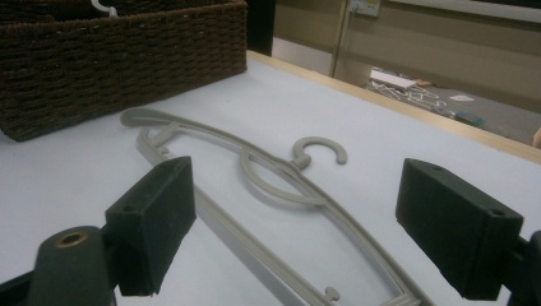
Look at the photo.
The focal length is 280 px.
How much distance separates the camera from pixel [66, 134], in centimeters? 34.5
How much distance separates the camera from pixel [299, 29], in centimeters? 193.7
How much distance separates the camera from pixel [294, 47], in centimeters? 227.0
How much distance separates the camera from pixel [511, 244], in centimeters? 6.6
How much distance separates the camera from pixel [533, 194], in centimeters? 29.5
How much distance separates the camera from pixel [368, 272], in centimeters? 21.4
Checking: how far is pixel [66, 134] from pixel [511, 244], in centimeters? 42.1
